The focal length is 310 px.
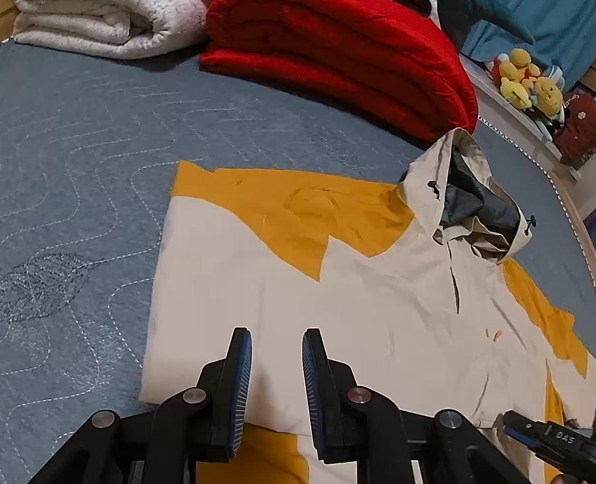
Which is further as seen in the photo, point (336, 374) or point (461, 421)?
point (336, 374)

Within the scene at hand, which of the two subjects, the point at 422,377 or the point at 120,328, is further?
the point at 422,377

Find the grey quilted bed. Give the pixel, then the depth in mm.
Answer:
[31,196], 247 mm

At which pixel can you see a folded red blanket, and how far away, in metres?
(339, 42), 0.431 metres

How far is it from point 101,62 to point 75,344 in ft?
1.736

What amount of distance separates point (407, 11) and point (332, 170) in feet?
1.209

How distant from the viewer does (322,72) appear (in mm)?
498

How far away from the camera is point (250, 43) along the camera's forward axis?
462 mm

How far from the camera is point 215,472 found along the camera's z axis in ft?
0.567

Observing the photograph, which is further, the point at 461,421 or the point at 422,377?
the point at 422,377

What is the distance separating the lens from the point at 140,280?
0.252 m

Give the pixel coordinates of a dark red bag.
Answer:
[588,127]

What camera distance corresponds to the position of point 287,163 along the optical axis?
415 millimetres

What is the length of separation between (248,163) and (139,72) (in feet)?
1.003

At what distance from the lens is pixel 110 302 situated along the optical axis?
23.0 cm

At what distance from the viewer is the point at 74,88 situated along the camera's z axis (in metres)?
0.364

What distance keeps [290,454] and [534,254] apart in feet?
2.257

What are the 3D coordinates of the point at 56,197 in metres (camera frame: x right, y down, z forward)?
(-0.267, -0.053, 0.261)

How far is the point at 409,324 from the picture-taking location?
309mm

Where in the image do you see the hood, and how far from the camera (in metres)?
(473, 196), 0.408 metres

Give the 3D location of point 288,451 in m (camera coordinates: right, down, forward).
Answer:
(-0.005, 0.156, 0.190)
